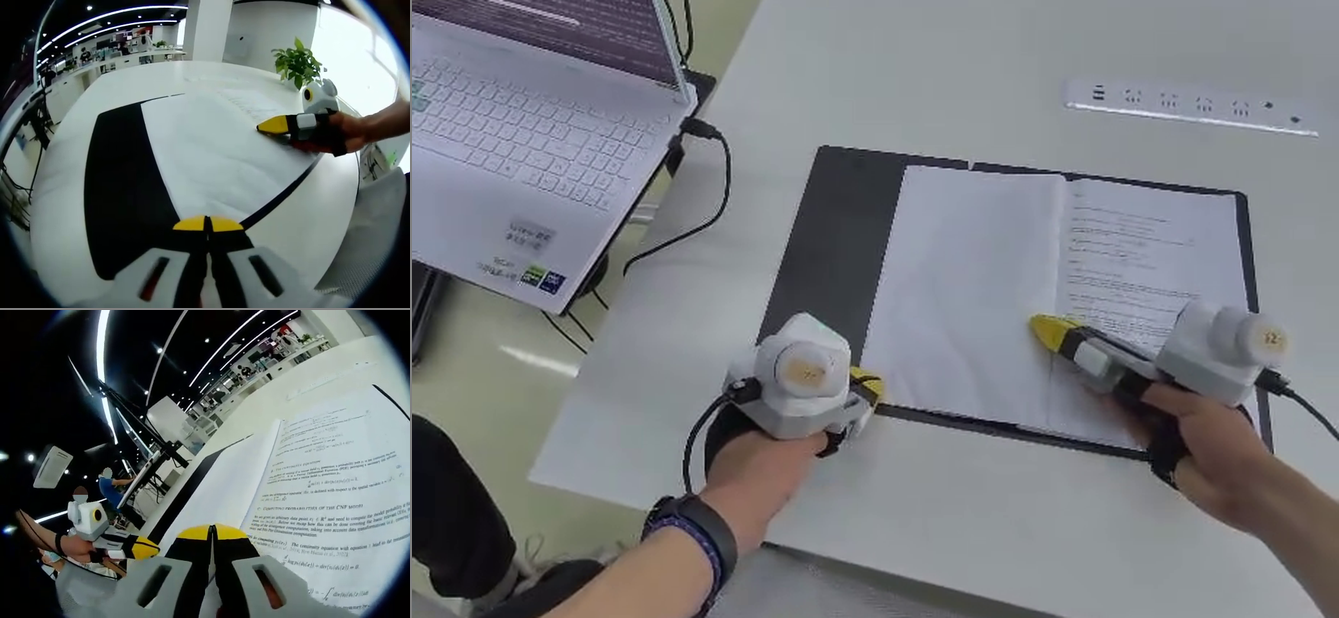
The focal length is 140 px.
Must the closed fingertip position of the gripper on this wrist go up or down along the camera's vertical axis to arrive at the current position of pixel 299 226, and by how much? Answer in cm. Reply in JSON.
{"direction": "down", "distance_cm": 3.0}

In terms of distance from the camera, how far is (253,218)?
0.414 ft

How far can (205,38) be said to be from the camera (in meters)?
1.954

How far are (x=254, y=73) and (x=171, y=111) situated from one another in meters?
0.838

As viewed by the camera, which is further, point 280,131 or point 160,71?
point 160,71

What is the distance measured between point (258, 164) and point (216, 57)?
3098 millimetres

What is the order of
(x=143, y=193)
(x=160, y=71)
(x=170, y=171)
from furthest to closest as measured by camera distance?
(x=160, y=71) → (x=170, y=171) → (x=143, y=193)

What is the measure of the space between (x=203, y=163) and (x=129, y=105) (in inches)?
9.30

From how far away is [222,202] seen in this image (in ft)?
0.438

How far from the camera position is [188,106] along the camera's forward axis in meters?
0.268

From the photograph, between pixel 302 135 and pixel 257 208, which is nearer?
pixel 257 208

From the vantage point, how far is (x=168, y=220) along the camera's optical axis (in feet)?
0.378

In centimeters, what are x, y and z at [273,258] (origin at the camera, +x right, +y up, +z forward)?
(3.5, -5.4, 4.8)

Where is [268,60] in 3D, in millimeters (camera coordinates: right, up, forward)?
(1257, 1906, 2066)

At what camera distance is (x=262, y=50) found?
2034 mm

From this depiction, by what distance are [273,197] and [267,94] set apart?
44.1cm

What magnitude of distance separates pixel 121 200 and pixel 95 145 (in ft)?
0.397

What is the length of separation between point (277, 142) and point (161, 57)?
5083 mm

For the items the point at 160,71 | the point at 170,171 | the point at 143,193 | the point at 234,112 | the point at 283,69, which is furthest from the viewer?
the point at 283,69

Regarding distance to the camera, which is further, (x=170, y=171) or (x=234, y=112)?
(x=234, y=112)

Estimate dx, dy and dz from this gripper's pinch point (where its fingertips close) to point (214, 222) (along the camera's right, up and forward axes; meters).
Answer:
(0.002, 0.005, -0.020)

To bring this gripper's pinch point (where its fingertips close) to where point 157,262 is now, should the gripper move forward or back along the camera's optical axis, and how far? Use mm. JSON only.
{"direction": "back", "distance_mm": 66}

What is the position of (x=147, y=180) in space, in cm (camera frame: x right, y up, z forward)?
(-6.8, -3.1, 14.2)

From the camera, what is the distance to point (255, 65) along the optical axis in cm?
236.5

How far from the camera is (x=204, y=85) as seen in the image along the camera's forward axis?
39.4cm

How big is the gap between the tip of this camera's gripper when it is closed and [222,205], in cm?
2.1

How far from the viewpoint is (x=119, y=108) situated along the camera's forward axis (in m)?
0.254
